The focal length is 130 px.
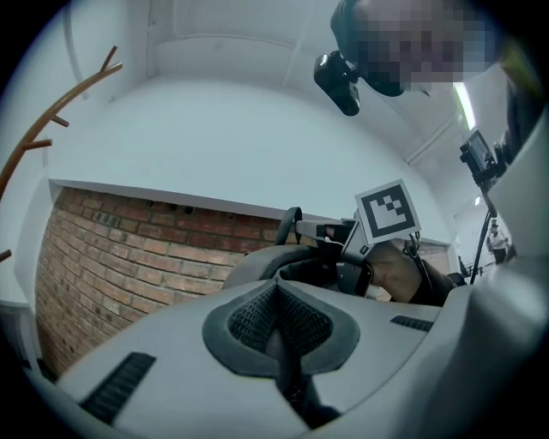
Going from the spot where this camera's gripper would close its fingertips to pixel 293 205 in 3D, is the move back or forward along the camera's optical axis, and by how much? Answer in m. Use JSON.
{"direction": "forward", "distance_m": 0.373}

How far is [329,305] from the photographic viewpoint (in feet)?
0.213

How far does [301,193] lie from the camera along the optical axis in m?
0.517

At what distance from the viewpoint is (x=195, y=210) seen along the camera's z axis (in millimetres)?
497

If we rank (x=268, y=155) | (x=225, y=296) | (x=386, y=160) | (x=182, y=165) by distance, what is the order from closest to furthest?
(x=225, y=296) < (x=182, y=165) < (x=268, y=155) < (x=386, y=160)

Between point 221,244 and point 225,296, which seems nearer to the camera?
point 225,296

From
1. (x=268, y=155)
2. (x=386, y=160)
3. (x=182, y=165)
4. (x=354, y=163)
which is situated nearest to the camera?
(x=182, y=165)

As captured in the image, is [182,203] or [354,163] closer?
[182,203]

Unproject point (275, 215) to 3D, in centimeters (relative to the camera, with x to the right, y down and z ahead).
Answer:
(-0.4, -0.5, 49.7)

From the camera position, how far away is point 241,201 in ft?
1.400

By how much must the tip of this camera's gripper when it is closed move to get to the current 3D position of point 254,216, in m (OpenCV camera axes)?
(-0.109, -0.055, 0.458)

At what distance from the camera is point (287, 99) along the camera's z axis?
934 millimetres

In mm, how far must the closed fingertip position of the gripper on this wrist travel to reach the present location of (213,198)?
386

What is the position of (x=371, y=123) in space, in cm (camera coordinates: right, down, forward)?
(135.8, -133.5, 135.8)

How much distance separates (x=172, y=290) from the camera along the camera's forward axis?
35.5 centimetres

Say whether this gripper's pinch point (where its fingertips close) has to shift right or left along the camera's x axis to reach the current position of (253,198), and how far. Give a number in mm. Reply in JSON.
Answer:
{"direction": "left", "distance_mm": 90}

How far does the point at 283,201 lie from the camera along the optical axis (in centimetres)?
47.7

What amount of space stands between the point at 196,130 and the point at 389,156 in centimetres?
198.9

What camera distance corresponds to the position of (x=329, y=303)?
66 millimetres

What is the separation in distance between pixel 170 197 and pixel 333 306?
0.551 m

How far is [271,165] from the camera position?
53.3 centimetres

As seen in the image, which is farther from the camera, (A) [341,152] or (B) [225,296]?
(A) [341,152]

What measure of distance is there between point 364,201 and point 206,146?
60.8 cm

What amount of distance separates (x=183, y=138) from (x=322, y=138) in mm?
819

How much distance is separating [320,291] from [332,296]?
1.0cm

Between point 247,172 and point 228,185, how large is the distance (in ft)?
0.313

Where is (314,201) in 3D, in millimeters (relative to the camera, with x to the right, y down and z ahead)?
(155, -62, 521)
